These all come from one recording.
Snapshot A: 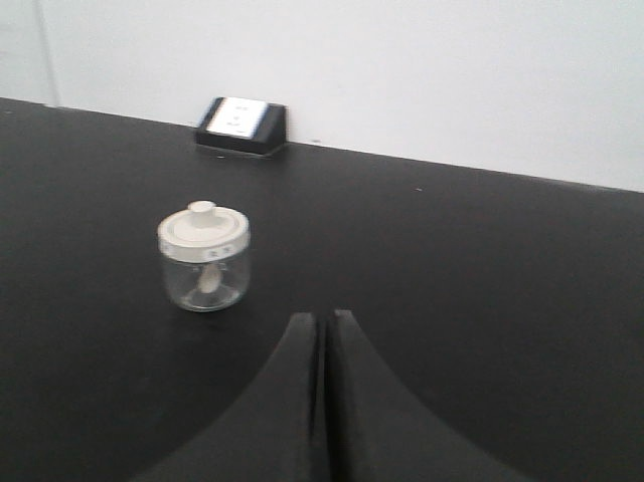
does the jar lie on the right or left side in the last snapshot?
left
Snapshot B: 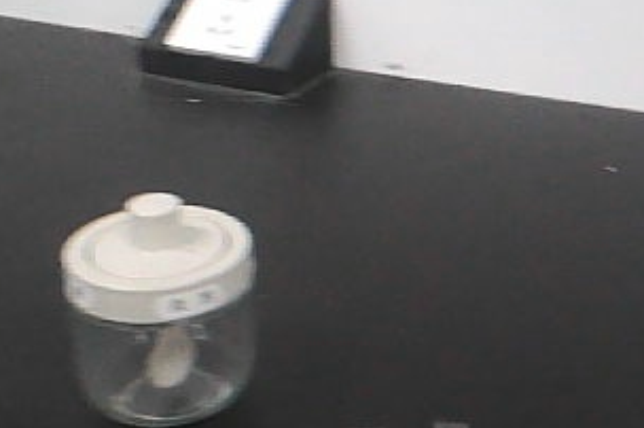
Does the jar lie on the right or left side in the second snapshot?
left
